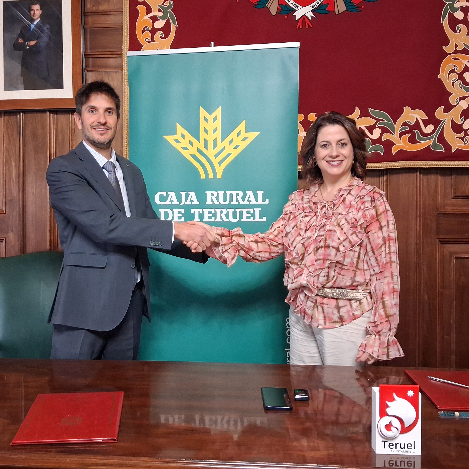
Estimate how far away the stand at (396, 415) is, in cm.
126.0
